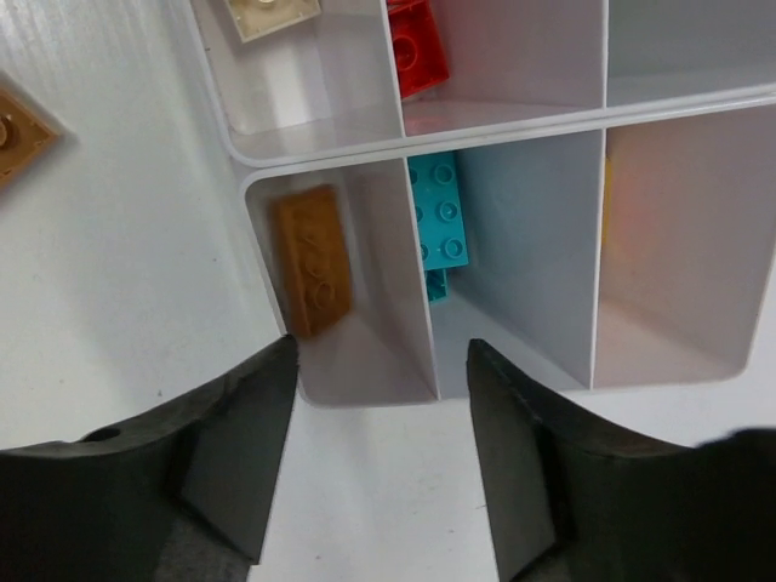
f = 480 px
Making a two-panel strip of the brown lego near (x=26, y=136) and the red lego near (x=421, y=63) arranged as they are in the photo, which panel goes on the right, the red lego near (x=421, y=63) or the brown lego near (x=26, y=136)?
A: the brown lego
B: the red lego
B
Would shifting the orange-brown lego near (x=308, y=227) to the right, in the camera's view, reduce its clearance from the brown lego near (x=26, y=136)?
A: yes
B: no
B
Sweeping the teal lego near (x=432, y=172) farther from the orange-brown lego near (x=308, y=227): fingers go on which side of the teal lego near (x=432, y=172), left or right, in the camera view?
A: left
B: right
A
